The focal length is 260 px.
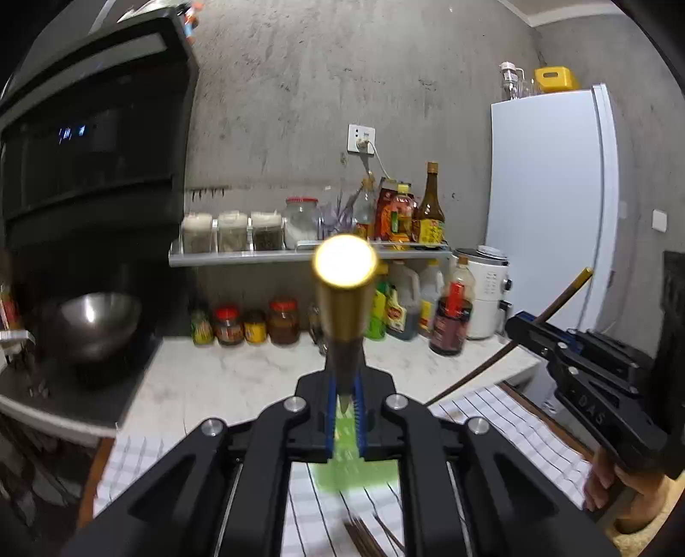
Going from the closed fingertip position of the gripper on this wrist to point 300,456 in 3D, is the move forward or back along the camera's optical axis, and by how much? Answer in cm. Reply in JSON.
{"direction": "back", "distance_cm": 6.5}

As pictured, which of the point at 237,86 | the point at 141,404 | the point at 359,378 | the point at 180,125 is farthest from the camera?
the point at 237,86

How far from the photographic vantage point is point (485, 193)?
90.1 centimetres

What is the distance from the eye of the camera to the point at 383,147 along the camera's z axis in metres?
0.741

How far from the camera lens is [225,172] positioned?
2.086ft

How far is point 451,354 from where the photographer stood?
74.0cm

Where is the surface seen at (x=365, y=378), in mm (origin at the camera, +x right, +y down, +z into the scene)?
(9, 34, 95)

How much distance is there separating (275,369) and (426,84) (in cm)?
105.4

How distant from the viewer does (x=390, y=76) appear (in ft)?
2.154

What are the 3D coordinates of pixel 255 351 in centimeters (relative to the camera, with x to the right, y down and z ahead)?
(-24.8, 18.0, 71.8)

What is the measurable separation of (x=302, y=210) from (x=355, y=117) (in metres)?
0.357

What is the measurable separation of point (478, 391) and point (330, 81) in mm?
975

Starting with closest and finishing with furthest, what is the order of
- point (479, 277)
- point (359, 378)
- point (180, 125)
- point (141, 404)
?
point (359, 378), point (141, 404), point (180, 125), point (479, 277)

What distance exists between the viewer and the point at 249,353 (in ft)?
2.319

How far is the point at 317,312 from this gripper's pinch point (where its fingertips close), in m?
0.642

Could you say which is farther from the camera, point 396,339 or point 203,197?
point 396,339

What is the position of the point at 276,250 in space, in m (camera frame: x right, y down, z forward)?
(-0.161, -0.094, 0.636)

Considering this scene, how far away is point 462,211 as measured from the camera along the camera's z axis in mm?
895

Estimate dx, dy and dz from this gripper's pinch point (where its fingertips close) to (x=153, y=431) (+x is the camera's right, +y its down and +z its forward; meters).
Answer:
(-0.381, 0.252, 0.242)

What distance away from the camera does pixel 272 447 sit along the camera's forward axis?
0.060 m

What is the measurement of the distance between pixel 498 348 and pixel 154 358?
1097 millimetres

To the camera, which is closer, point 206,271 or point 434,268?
point 206,271

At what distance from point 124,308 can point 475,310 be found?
1.086 metres

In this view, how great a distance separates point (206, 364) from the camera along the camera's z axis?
0.630m

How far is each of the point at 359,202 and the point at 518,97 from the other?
3.008ft

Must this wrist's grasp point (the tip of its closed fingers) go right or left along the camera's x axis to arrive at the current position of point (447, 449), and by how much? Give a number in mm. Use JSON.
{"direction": "right", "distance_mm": 32}
